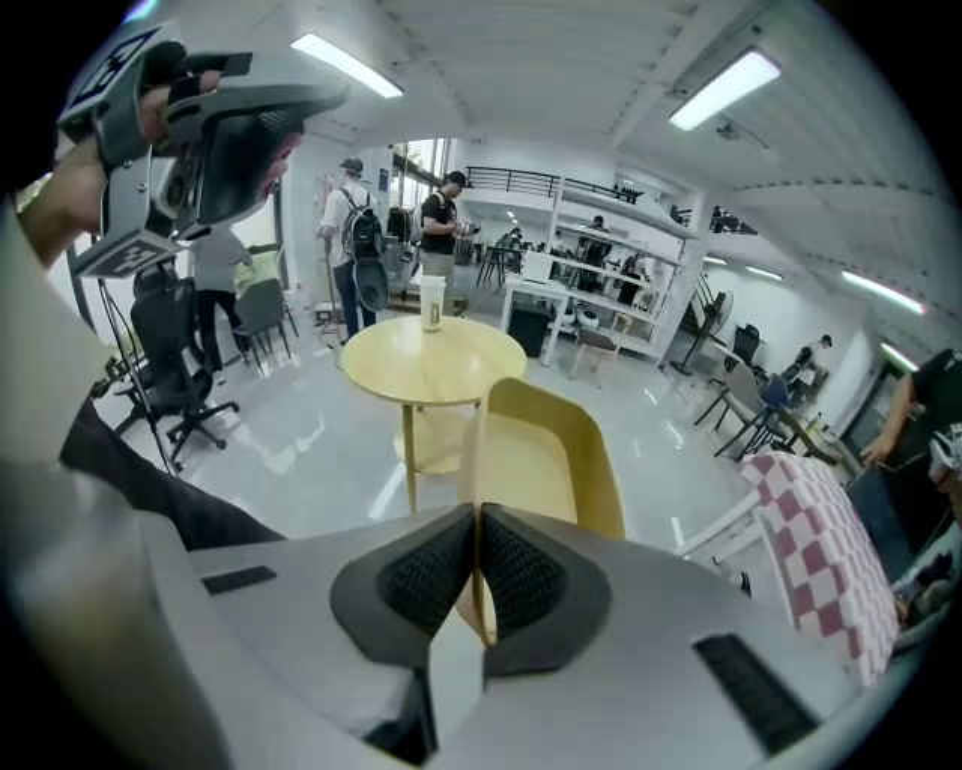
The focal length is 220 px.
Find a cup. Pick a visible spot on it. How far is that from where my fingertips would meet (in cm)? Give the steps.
Where the fingertips would meet: at (467, 496), depth ≈ 10.7 cm
Cup: at (432, 284), depth ≈ 71.7 cm
Ahead = object depth - fingertip depth = 71.7 - 10.7 = 61.0 cm
Right of the fingertips ≈ -16.0 cm
Down from the fingertips ≈ -41.2 cm
Straight-line distance = √(ahead² + right² + down²) = √(61.0² + (-16.0)² + (-41.2)²) = 75.3 cm
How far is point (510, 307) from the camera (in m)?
2.159
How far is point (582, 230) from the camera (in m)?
2.227
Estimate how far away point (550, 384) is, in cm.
205.3
